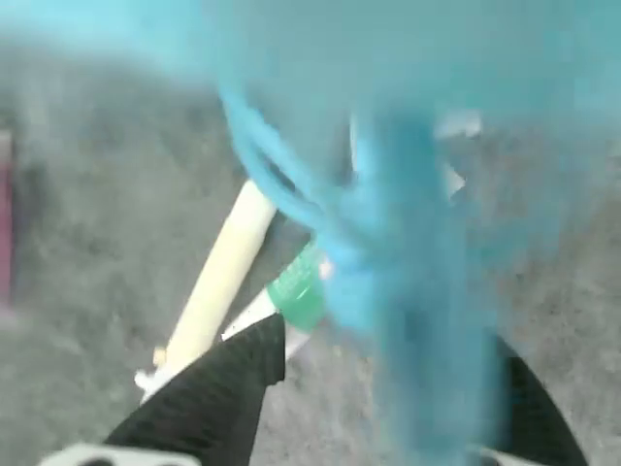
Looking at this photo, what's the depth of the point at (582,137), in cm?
11.7 centimeters

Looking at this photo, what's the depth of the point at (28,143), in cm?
12.0 centimeters

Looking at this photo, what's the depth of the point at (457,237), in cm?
11.6 centimeters

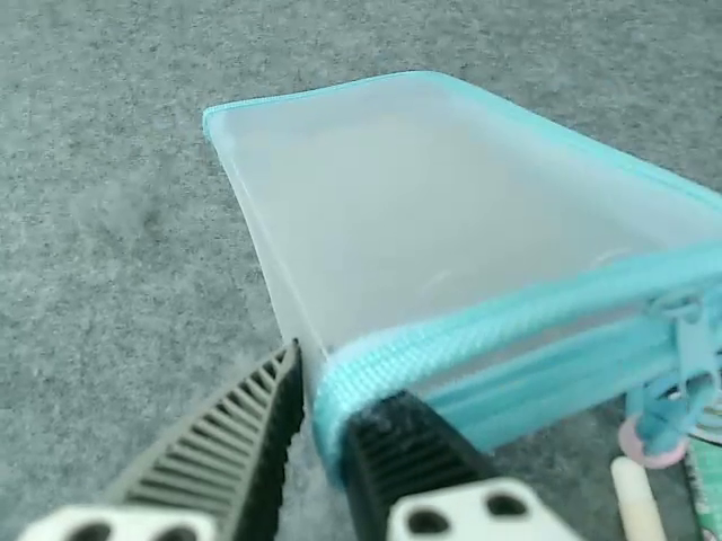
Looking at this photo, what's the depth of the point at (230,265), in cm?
22.1 centimeters

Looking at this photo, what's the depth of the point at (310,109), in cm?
24.8 centimeters

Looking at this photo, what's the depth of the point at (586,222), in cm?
19.6 centimeters

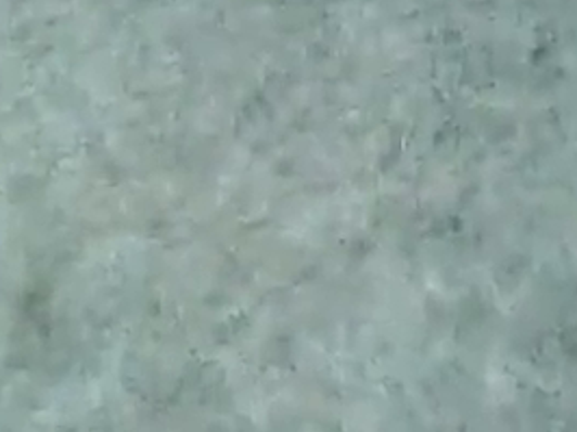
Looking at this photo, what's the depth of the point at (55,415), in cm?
22.1 centimeters

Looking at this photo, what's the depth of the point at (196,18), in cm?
28.8 centimeters

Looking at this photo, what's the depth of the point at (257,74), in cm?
26.5 centimeters

